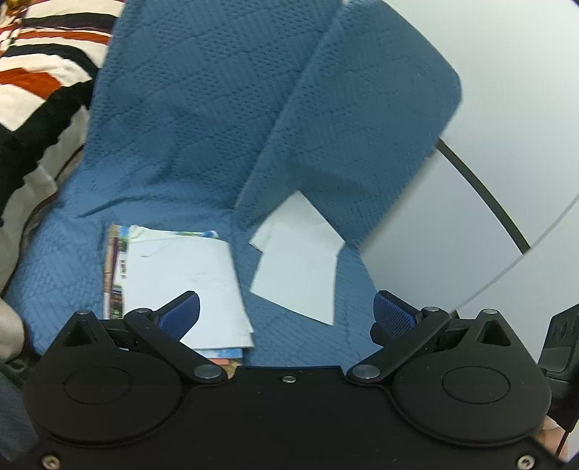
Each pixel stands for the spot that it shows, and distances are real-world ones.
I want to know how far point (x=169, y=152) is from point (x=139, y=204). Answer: Approximately 4.7 inches.
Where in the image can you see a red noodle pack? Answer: No red noodle pack visible.
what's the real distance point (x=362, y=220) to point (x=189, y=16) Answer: Approximately 23.7 inches.
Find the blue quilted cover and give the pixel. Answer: (x=181, y=126)
